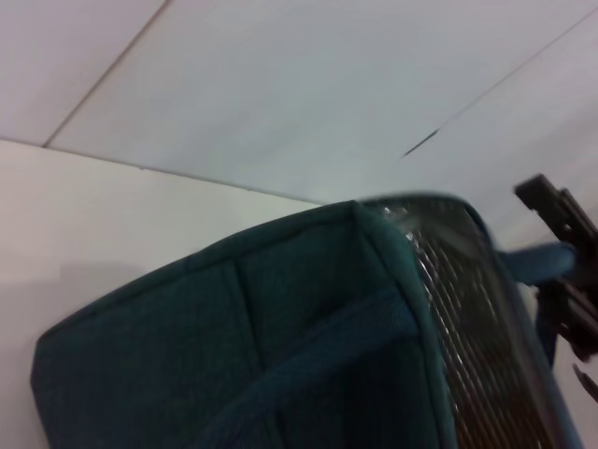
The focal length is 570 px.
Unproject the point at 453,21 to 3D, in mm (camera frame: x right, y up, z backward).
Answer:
(126, 163, -452)

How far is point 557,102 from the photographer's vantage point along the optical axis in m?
0.697

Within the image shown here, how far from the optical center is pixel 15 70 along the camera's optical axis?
12.21 inches

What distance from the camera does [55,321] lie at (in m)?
0.308

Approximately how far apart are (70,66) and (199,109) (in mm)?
102

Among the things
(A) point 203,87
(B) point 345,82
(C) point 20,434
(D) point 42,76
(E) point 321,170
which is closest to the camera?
(C) point 20,434

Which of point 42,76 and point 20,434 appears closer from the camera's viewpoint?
point 20,434

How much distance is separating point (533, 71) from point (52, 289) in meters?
0.511

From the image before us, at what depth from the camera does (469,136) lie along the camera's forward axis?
671 millimetres

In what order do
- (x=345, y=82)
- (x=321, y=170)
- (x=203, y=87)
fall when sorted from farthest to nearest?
(x=321, y=170) → (x=345, y=82) → (x=203, y=87)

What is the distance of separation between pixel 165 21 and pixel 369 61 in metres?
0.181

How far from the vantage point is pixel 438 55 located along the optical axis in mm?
487

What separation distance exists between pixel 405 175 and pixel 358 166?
10.6 centimetres

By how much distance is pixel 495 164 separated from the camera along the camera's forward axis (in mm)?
805

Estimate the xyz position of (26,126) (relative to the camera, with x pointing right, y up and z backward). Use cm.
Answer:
(-16.2, 6.2, -35.1)

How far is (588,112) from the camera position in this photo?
784 mm

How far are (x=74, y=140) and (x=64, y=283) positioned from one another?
0.346ft

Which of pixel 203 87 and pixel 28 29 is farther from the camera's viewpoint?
pixel 203 87

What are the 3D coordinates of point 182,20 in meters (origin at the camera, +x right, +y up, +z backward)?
(-0.064, 0.120, -0.331)

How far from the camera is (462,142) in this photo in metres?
0.682

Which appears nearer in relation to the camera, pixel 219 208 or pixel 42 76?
pixel 42 76

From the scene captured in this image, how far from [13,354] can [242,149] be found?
0.256 metres

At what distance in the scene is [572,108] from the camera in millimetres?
740
